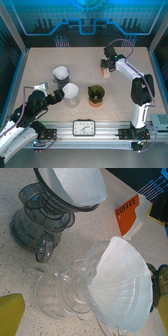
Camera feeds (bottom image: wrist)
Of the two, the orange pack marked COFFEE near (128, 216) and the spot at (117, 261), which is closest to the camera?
spot at (117, 261)
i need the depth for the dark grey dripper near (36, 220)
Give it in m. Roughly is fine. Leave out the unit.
0.22
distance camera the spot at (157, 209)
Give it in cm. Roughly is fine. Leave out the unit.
38
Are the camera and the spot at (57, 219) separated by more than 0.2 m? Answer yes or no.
yes
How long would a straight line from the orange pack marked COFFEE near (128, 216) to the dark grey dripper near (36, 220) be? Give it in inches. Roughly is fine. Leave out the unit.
14
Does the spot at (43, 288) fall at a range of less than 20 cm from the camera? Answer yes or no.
no
